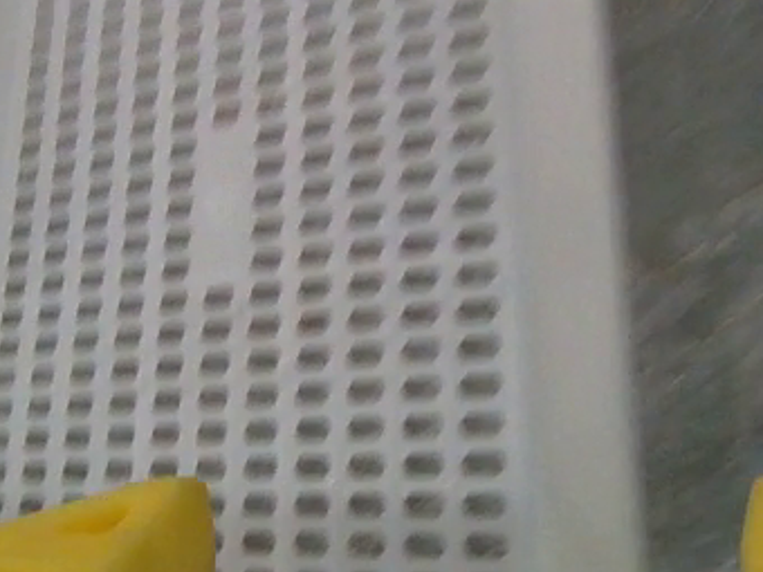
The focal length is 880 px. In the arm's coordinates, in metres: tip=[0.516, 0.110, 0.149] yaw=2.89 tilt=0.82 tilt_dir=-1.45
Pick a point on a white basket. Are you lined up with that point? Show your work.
White basket: pixel (180, 128)
Where the gripper would land if lowered straight down: (537, 507)
Offset right in the image ≈ -0.144 m
Offset up in the image ≈ 0.105 m
Image right, in the arm's axes = (cos(yaw), sin(yaw)) = (cos(2.89), sin(2.89)) = (-0.969, 0.249)
Image up, in the arm's axes = (-sin(yaw), cos(yaw)) = (-0.249, -0.969)
Move = offset right × image right + offset up × image up = -0.144 × (-0.969, 0.249) + 0.105 × (-0.249, -0.969) = (0.113, -0.138) m
Target = tip + move = (0.516, 0.110) + (0.113, -0.138) = (0.629, -0.028) m
Distance to move = √(0.113² + (-0.138)²) = 0.178 m
Lined up (within 0.02 m)? 0.178 ≥ 0.02, so no
